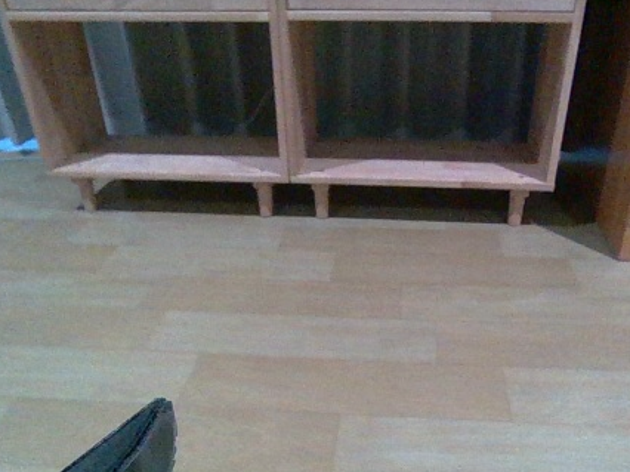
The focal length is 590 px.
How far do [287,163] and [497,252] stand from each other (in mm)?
521

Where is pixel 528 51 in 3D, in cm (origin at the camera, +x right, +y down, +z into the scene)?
(55.3, -47.7, 152.2)

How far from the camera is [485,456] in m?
0.736

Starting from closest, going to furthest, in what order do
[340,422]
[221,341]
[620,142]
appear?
[340,422], [221,341], [620,142]

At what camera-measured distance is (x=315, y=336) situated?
98.6 cm

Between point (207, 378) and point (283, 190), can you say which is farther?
point (283, 190)

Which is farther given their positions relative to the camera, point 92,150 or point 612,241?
point 92,150

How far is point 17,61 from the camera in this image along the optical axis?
136.7 cm

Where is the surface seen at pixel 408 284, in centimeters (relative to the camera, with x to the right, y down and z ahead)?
(18.0, 9.4, 111.5)

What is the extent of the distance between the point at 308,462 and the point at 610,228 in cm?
87.6

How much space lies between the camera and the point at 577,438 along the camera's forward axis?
75.4cm

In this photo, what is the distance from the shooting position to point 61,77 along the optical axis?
149.6cm

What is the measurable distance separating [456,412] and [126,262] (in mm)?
748

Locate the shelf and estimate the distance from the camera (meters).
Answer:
[281,92], 1.313 meters

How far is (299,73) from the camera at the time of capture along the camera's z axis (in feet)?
4.570

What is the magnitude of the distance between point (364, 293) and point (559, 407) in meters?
0.412

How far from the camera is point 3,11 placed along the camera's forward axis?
1.338 m

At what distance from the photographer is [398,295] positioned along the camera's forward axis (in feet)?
3.561
